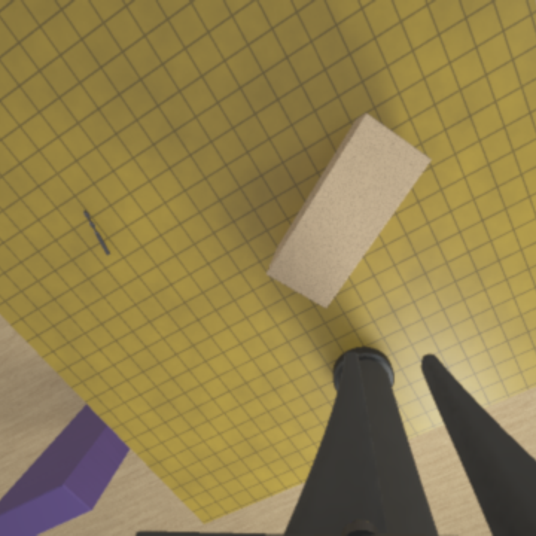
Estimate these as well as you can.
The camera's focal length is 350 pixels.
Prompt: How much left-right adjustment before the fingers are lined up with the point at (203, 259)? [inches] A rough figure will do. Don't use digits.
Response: Left by seven inches

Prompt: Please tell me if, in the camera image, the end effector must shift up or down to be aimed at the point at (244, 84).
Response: Up

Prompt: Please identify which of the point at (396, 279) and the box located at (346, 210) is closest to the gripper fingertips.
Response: The box located at (346, 210)

